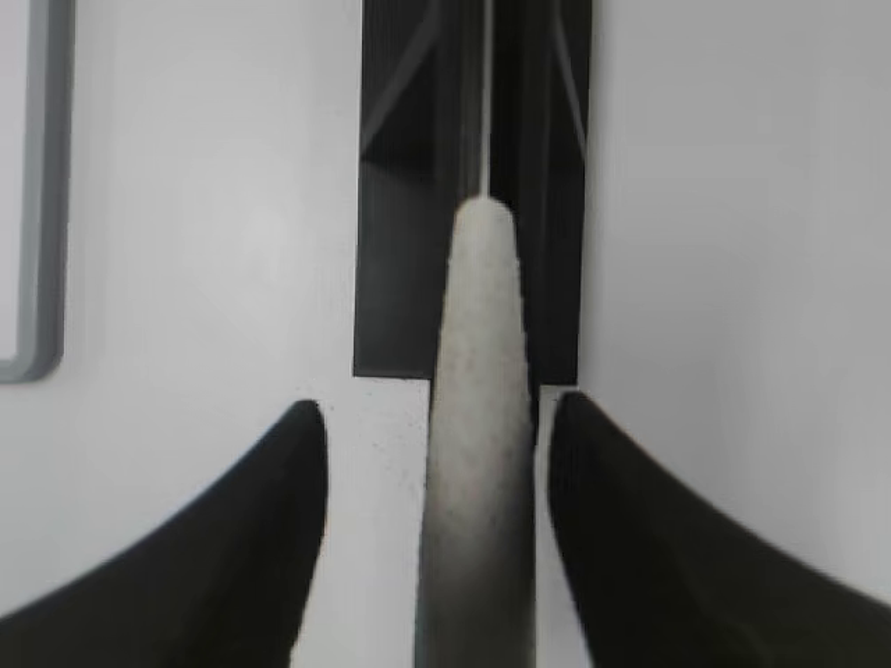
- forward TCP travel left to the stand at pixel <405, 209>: 12 centimetres
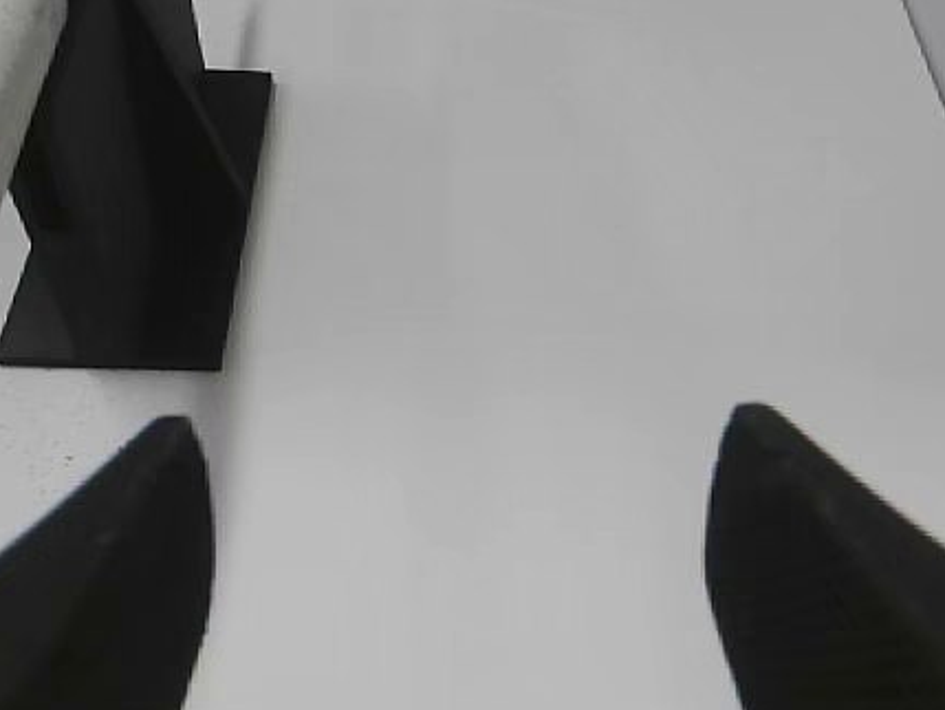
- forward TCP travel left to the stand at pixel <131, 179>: 25 centimetres
